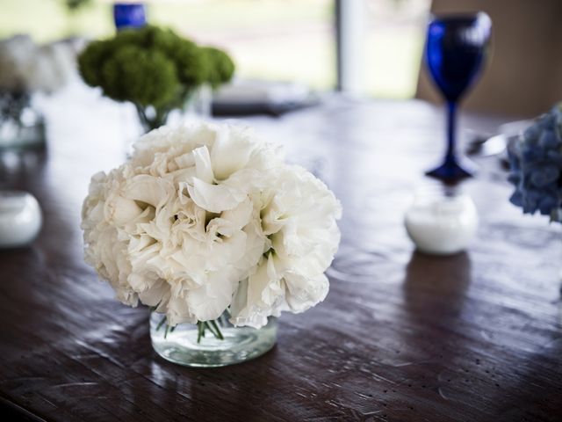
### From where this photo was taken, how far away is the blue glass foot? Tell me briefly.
Close to 143 centimetres.

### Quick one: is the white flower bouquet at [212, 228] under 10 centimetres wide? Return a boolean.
false

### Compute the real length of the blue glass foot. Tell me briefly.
Best guess, 6 centimetres.

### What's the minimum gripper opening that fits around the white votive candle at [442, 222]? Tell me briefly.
Approximately 7 centimetres.

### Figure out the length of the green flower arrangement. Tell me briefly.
around 17 centimetres

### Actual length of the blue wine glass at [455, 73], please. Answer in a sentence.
I'd say 20 centimetres.

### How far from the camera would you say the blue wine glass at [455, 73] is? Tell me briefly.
141 centimetres.

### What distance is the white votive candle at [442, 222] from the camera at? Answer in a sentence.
Its depth is about 115 centimetres.

